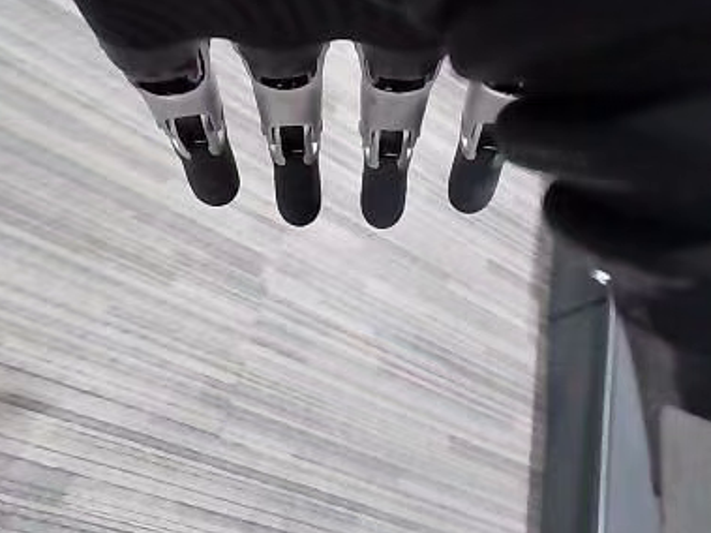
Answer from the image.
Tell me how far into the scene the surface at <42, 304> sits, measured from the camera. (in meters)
~0.566 meters

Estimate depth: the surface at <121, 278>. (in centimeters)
~61.3 centimeters

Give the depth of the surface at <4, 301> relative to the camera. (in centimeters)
~55.1 centimeters

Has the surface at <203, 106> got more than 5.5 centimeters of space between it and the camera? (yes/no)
yes

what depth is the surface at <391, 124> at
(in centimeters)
~14.8 centimeters

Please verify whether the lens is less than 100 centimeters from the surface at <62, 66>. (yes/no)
yes

